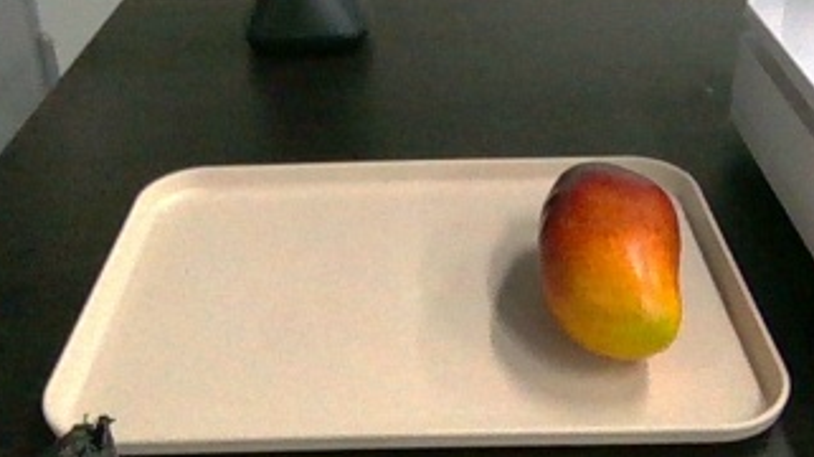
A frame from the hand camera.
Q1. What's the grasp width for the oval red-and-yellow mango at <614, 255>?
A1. Somewhere near 0.058 meters.

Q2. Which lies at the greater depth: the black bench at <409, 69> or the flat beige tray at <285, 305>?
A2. the black bench

